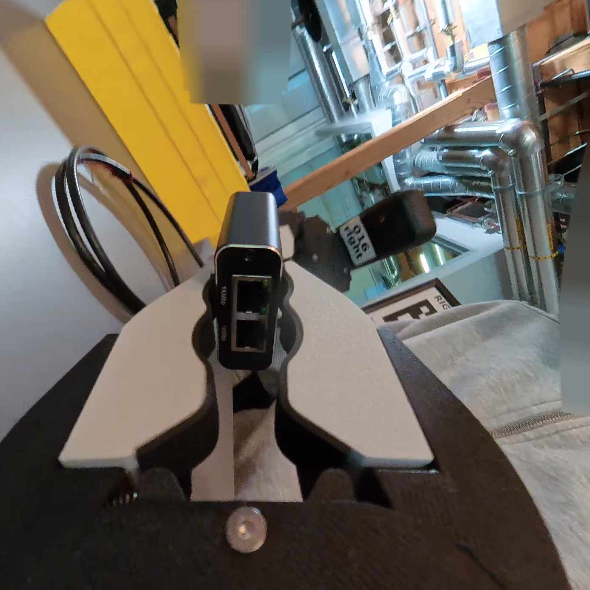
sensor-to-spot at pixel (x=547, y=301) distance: 2.97 meters
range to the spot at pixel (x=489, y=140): 2.64 meters
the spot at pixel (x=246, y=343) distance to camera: 0.12 meters
